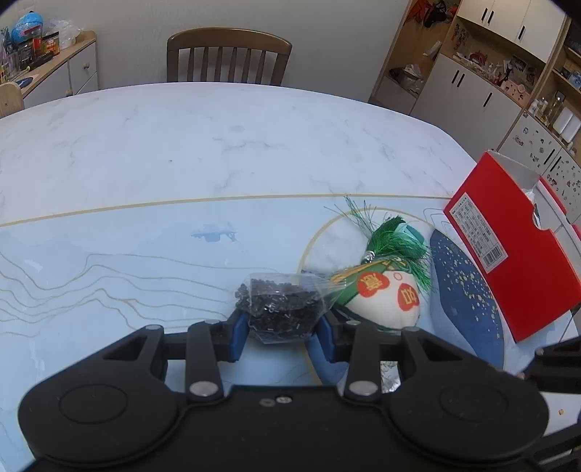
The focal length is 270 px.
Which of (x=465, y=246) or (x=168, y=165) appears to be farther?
(x=465, y=246)

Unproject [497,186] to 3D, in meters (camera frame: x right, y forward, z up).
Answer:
(0.246, 0.237, 0.072)

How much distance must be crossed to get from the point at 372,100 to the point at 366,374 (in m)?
3.330

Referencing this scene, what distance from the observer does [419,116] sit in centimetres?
220.1

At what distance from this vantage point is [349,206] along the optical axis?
279 mm

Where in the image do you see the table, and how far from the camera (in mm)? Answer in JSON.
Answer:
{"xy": [218, 145], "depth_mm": 293}

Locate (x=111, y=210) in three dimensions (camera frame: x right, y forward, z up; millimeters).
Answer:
(-157, 206, 34)

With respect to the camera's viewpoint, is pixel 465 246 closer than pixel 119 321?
No

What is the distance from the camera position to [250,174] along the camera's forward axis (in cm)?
27.2

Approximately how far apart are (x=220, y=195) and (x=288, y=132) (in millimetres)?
160

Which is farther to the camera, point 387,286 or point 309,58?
point 309,58

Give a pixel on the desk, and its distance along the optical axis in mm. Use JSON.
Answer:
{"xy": [182, 145], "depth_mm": 279}

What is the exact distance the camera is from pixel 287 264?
0.708 feet

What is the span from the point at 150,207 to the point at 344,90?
1275 mm

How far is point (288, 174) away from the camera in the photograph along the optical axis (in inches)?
11.29

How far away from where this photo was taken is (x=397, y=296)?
16.9 centimetres

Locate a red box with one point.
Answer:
(519, 261)

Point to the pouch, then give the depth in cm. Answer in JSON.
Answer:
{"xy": [385, 301], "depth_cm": 16.7}

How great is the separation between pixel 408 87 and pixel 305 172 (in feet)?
9.182

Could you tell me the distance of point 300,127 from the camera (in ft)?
1.181

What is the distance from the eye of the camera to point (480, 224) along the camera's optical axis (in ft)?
0.884
